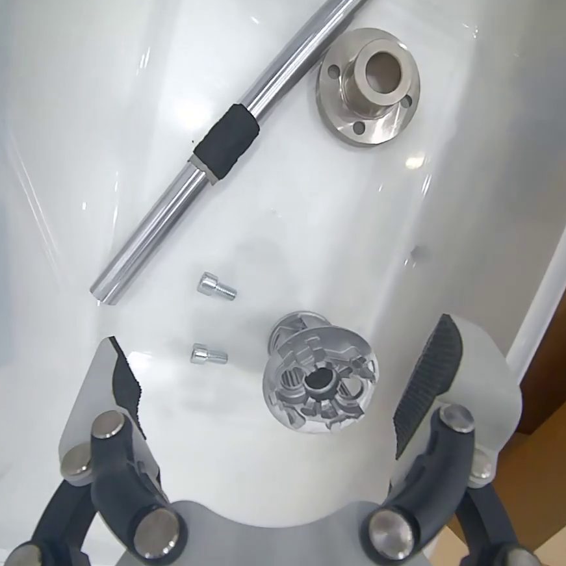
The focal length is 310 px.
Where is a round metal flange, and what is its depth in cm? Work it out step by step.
Position in the image: (368, 76)
Edges: (358, 145), (379, 29)
Apparent size = √((379 - 358)² + (145 - 29)²) = 118 px
Real size ≈ 6.0 cm
Depth = focal length · real size / apparent size = 310 · 6.0 / 118 = 15.8 cm
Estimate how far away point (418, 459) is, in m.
0.07
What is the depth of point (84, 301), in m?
0.19
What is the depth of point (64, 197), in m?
0.17
